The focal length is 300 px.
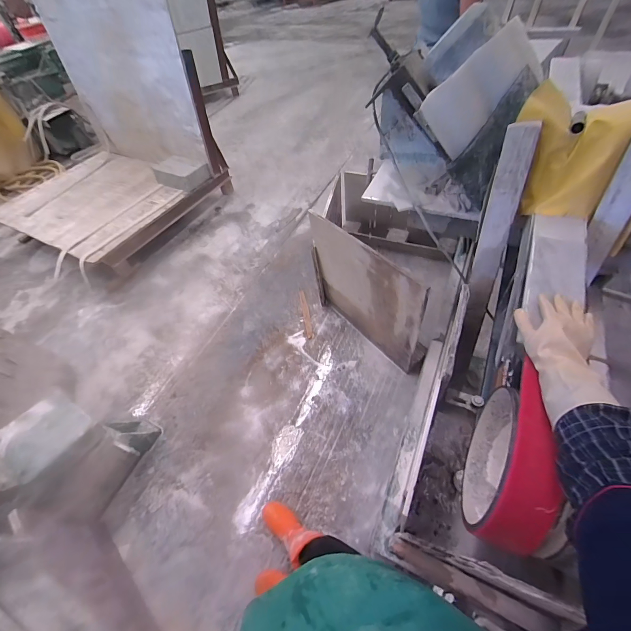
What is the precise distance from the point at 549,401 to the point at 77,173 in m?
2.935

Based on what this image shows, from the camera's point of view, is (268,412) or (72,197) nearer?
(268,412)

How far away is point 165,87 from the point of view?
171.8cm

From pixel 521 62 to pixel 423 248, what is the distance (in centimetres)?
101.2

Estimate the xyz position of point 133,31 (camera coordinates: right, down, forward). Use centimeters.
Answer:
(-96.3, -149.8, 160.3)

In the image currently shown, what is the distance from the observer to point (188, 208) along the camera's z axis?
2052 mm

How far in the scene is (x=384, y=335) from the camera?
1.285 metres

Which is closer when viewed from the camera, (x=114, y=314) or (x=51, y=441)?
(x=51, y=441)

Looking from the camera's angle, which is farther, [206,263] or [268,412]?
[206,263]

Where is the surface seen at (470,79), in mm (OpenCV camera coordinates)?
(335, -510, 657)

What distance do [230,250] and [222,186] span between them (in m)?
0.679

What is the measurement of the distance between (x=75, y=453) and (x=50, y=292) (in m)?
1.426

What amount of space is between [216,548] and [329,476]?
0.445 meters

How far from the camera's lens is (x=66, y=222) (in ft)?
6.078

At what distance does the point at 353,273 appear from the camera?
114.6 cm

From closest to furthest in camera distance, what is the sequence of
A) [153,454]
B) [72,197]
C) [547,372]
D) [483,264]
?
[547,372], [483,264], [153,454], [72,197]

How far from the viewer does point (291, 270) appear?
1774 millimetres

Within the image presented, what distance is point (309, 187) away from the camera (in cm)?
221.6

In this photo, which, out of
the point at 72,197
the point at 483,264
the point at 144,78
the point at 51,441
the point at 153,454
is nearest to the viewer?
the point at 483,264

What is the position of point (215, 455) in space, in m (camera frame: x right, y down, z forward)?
(-0.406, 0.569, 1.236)

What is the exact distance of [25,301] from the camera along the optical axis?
190.0cm

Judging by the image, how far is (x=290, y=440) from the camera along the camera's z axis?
123.3 cm

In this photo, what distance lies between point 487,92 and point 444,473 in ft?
3.762
